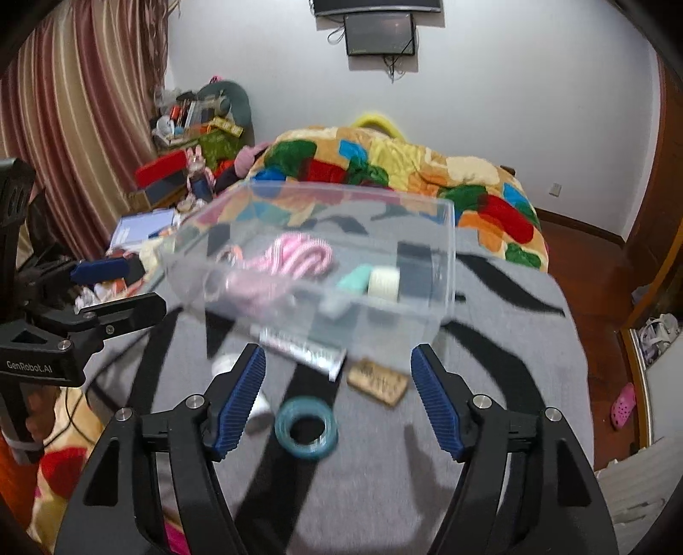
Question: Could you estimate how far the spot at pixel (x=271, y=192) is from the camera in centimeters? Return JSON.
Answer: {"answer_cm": 31.1}

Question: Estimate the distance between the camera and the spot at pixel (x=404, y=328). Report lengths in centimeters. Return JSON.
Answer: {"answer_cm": 16.0}

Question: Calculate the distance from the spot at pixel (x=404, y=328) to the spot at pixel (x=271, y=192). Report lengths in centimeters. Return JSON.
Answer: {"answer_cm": 24.2}

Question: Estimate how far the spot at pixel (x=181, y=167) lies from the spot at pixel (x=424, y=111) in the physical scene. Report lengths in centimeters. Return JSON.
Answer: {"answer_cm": 141.1}

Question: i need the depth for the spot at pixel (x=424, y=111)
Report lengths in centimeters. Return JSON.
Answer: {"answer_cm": 129.2}

